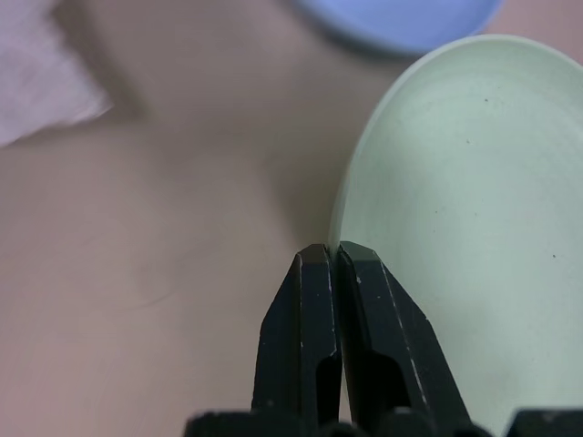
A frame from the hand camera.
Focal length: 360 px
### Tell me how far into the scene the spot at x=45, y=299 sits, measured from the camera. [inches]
5.2 in

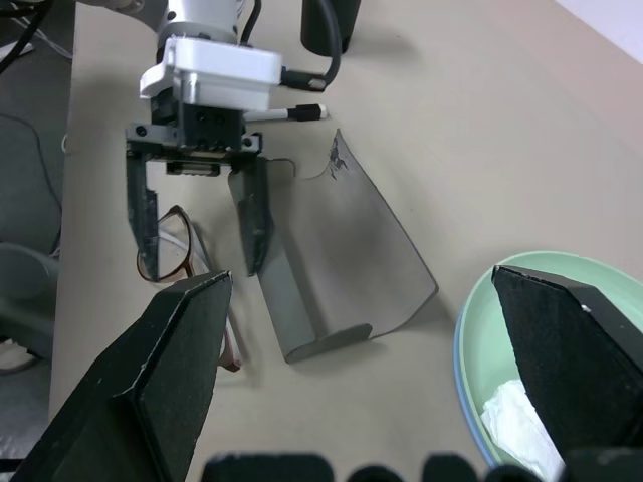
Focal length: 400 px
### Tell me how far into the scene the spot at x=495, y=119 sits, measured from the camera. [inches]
16.9 in

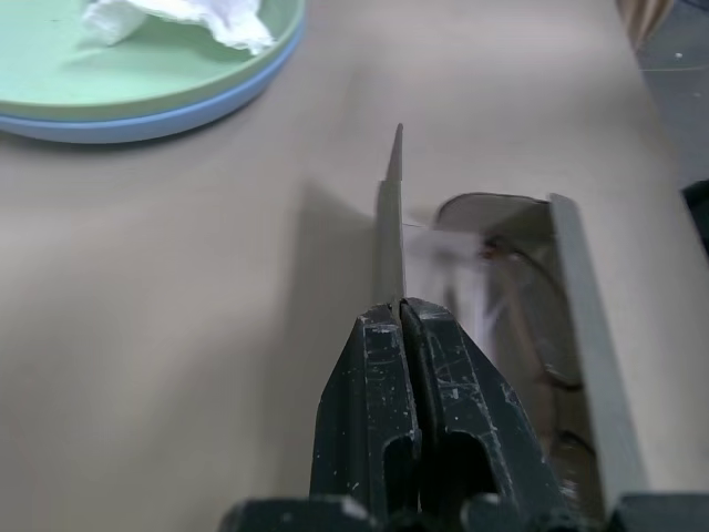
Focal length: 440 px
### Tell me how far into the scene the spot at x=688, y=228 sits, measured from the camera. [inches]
8.1 in

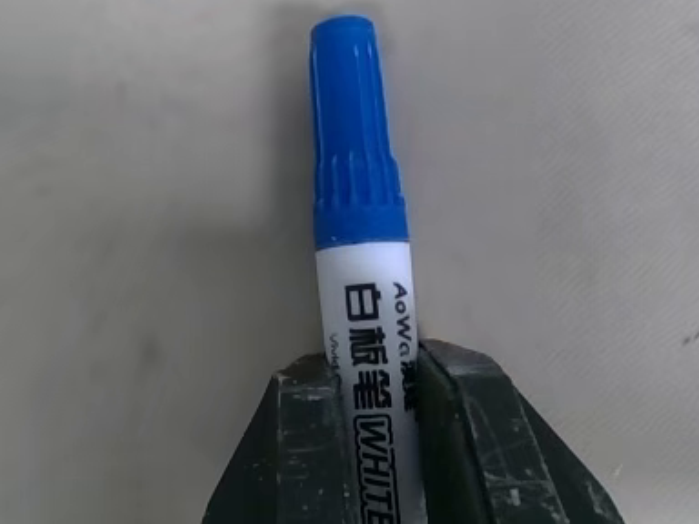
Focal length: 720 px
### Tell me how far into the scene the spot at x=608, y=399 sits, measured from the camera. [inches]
4.3 in

